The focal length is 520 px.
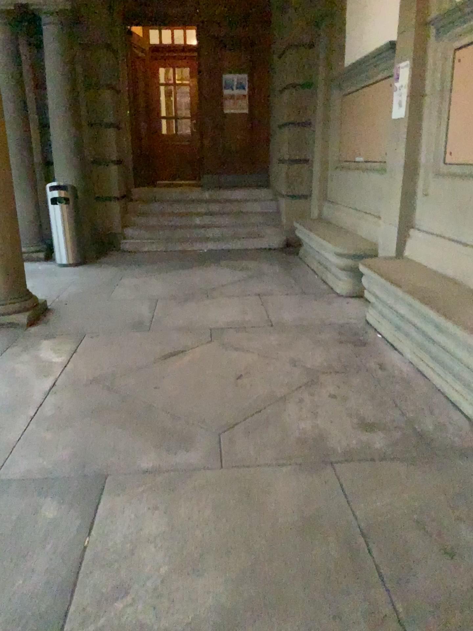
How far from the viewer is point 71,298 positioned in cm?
485

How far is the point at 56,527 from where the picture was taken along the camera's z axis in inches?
76.2

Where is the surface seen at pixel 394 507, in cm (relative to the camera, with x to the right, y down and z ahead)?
(61, 77, 202)

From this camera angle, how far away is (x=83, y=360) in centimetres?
351

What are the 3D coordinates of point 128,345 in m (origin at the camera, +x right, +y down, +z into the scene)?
(-0.77, 0.26, 3.75)

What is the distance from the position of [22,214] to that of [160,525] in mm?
3440

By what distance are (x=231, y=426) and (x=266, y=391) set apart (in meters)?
0.44

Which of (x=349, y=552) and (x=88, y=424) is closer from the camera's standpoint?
(x=349, y=552)

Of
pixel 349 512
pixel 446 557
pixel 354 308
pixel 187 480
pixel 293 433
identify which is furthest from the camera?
pixel 354 308

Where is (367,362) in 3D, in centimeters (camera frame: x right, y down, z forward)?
(85, 35, 337)

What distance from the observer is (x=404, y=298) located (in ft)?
10.8

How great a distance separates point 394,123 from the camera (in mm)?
4375

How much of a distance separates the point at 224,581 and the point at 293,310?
9.68 feet

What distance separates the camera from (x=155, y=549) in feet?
5.95

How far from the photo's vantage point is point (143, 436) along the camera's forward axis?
256cm

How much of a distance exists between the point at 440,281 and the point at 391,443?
1.29 m

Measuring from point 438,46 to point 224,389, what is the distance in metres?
2.92

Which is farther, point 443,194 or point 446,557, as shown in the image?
point 443,194

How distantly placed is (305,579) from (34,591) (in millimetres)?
859

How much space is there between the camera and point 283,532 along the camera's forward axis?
1886mm

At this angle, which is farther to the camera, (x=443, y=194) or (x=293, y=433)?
(x=443, y=194)

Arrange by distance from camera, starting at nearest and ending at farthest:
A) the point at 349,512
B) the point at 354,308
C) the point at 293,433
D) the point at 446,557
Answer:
the point at 446,557 → the point at 349,512 → the point at 293,433 → the point at 354,308

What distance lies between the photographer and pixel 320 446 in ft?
8.00
